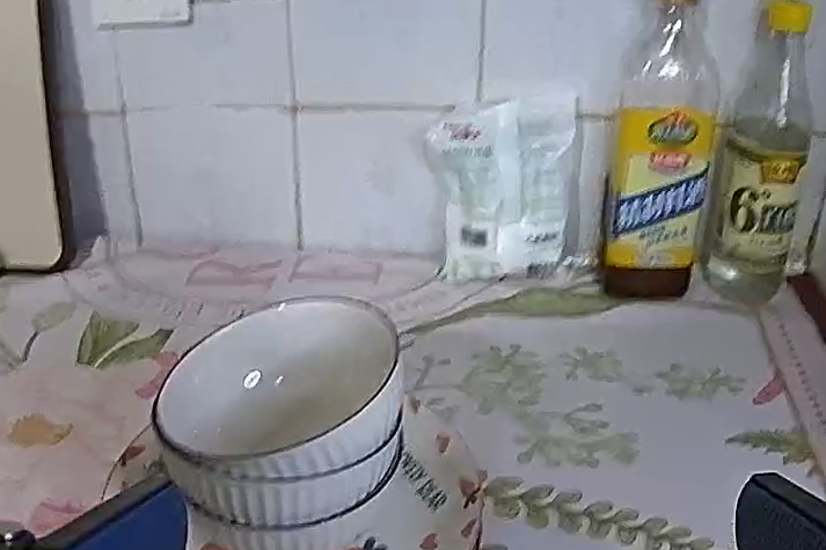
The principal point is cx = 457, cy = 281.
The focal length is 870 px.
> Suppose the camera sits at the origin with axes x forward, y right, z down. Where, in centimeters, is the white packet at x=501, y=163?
(66.3, 3.3, -9.9)
